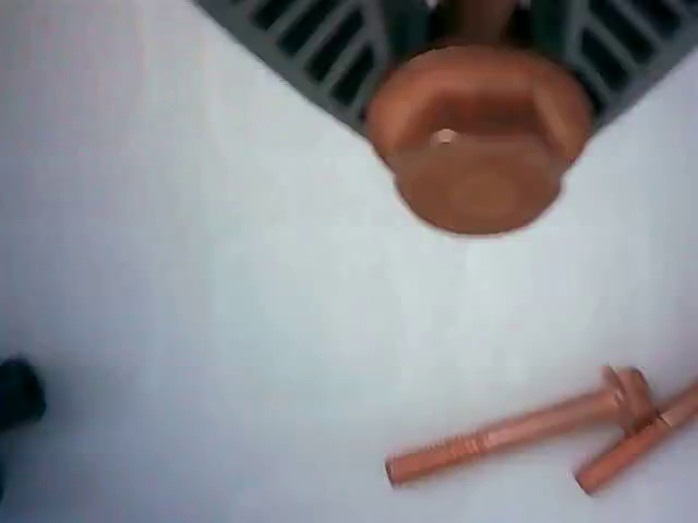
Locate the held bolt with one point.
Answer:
[480,141]

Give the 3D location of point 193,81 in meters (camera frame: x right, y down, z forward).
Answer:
(-0.087, -0.105, 0.301)

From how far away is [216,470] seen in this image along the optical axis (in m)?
0.300

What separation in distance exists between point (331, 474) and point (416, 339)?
0.095 meters

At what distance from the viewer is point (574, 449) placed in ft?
0.949

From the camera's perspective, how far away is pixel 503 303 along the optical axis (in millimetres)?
293

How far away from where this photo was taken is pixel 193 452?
30.0 centimetres

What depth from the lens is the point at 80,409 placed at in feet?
0.992

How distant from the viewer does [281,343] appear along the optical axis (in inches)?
11.82

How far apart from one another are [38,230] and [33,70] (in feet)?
0.326

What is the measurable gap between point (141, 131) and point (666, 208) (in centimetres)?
31.4

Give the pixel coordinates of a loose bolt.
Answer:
[503,435]

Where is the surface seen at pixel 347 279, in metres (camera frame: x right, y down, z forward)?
(0.006, 0.015, 0.299)

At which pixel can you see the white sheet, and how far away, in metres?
(217, 304), 0.302 metres

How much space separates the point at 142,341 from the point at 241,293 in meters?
0.067

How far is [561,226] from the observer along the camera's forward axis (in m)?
0.291

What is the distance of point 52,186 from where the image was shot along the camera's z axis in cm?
30.5
